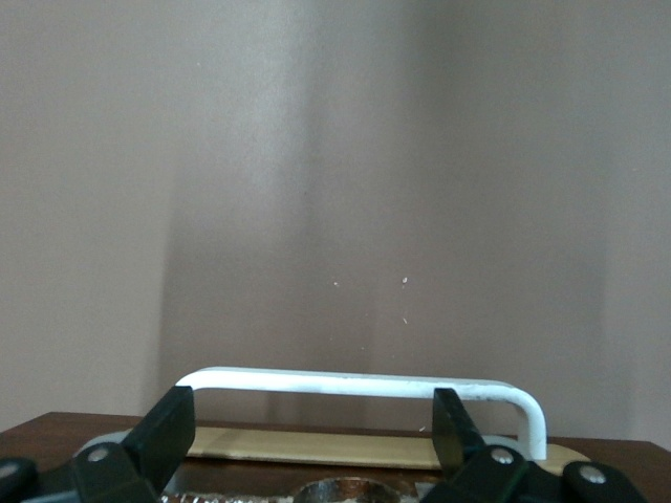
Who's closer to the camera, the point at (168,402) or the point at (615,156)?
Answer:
The nearer one is the point at (168,402).
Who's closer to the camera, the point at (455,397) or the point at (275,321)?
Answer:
The nearer one is the point at (455,397).
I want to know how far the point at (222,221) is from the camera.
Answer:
Approximately 32.7 cm.
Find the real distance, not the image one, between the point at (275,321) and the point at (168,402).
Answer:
Looks like 19.1 cm.
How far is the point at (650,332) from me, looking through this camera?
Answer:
The camera is 32.2 cm from the point at (650,332).
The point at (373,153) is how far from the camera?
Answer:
Its depth is about 32.7 cm.
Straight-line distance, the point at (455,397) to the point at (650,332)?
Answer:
Estimated: 27.8 cm.
